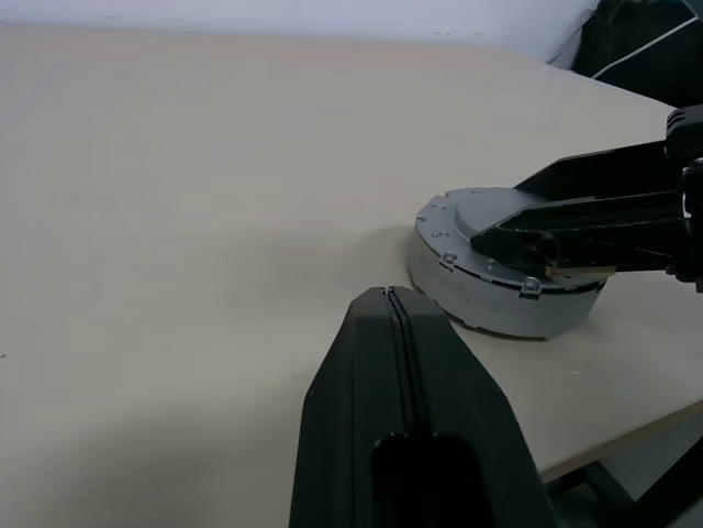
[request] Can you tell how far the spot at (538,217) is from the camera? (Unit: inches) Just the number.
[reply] 6.7
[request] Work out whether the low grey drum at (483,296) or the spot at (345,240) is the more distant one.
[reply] spot at (345,240)
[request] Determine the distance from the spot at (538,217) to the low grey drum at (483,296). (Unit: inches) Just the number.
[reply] 1.6
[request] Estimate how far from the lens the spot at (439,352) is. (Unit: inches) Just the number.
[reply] 2.7
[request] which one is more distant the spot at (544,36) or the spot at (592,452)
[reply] spot at (544,36)
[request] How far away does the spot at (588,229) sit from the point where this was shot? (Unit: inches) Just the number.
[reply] 6.0
